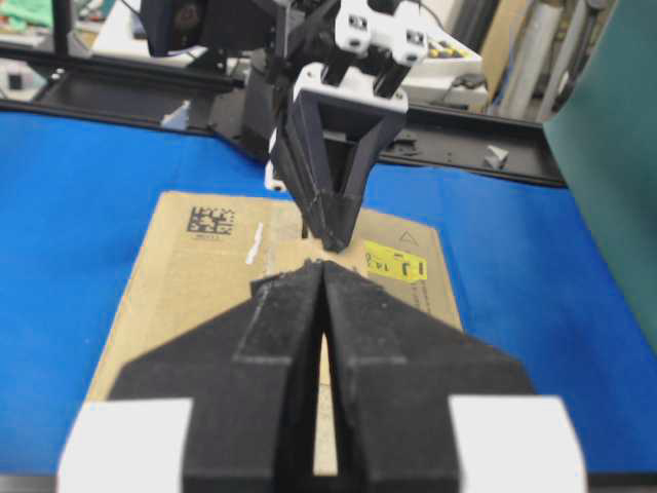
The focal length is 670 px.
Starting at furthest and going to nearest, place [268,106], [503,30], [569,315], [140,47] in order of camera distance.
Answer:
[503,30], [140,47], [268,106], [569,315]

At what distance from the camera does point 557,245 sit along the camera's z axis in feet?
2.360

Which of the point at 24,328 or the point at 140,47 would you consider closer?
the point at 24,328

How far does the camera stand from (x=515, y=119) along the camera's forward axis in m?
0.958

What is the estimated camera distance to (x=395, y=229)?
489mm

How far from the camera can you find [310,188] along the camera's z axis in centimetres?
35.0

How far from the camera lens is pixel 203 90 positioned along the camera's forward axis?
91.7cm

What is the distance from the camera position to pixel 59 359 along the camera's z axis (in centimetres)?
48.3

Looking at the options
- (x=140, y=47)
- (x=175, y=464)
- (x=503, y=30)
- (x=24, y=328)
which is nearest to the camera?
(x=175, y=464)

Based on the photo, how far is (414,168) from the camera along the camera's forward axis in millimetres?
817

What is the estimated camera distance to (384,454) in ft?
0.245

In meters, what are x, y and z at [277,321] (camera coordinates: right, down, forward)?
(-0.008, 0.011, 0.108)

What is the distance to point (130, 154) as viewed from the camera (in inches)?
29.26

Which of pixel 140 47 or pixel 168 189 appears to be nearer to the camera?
pixel 168 189

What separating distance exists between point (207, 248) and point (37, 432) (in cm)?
16.1

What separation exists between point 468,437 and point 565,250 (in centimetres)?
68.1

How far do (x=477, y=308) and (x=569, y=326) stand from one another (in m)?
0.084

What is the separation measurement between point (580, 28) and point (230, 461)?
224.7cm

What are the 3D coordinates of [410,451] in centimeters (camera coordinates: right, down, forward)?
(1.0, 2.3, 7.9)

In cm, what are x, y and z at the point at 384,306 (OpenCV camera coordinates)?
(1.1, 1.0, 12.3)

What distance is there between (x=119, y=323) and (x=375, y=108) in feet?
0.600

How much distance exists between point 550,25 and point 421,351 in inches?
101.89

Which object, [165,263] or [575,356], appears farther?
[575,356]
